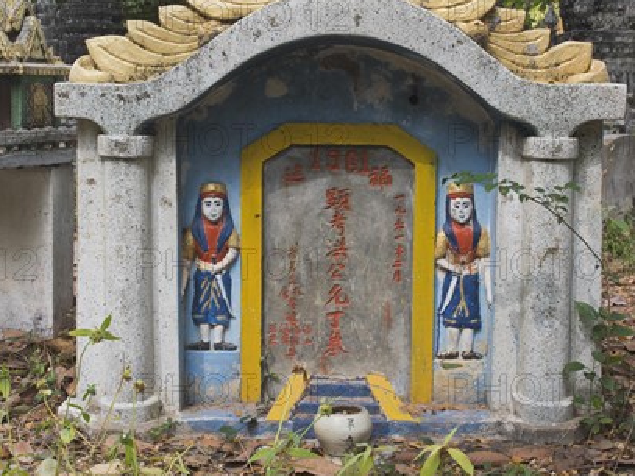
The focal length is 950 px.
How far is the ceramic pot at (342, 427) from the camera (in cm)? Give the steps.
Endpoints: (313, 429), (372, 429)
True size ≈ 25.9 cm
Size in pixels = 372 - 313 = 59 px
Distance from the camera = focal length × true size / size in pixels = 950 × 25.9 / 59 = 417.0 cm
